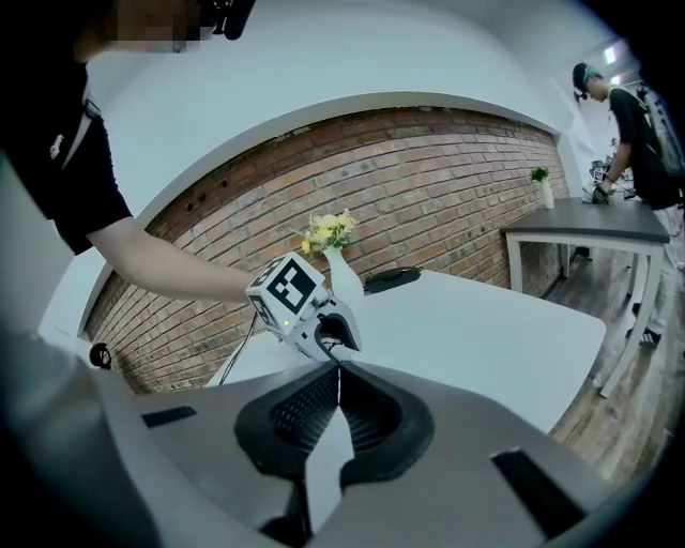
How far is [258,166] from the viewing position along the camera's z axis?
0.50 metres

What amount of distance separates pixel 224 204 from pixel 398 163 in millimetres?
707

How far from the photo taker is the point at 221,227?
0.53m

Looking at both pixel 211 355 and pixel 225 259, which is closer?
pixel 225 259

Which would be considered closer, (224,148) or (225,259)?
(224,148)

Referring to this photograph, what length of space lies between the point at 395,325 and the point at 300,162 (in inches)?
24.75

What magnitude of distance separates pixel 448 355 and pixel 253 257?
64.7cm

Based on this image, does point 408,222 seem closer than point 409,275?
No

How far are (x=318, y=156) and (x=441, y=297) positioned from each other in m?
0.62

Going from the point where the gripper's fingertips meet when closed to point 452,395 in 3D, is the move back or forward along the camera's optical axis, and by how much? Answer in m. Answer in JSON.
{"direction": "back", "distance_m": 0.049}

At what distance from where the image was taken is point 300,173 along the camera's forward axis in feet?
1.73

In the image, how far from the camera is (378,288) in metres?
0.53

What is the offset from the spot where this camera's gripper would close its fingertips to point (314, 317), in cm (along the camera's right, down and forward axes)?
(-3.5, 0.4, 12.0)

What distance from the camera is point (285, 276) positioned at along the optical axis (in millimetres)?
181

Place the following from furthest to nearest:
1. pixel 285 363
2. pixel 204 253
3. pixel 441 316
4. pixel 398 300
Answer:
1. pixel 204 253
2. pixel 398 300
3. pixel 285 363
4. pixel 441 316

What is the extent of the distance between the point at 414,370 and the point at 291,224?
0.57 m

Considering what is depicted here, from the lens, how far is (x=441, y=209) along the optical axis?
0.60 m

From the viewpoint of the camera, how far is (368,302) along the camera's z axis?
1.625 ft

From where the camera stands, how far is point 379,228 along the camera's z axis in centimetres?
59.1

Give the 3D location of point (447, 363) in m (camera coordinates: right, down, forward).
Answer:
(0.149, 0.122, 0.190)

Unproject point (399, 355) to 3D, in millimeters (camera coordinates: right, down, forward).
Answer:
(95, 131, 247)

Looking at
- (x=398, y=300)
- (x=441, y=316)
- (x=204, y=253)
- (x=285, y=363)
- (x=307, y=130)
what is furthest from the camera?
(x=204, y=253)

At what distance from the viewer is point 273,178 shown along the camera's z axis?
520 mm

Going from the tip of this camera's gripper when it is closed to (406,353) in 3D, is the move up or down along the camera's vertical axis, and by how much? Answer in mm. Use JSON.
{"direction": "down", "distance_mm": 74}

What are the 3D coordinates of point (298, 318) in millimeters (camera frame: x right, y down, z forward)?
(-54, 49, 187)

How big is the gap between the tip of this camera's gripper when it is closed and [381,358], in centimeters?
19.0

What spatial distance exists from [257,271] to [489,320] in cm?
68.9
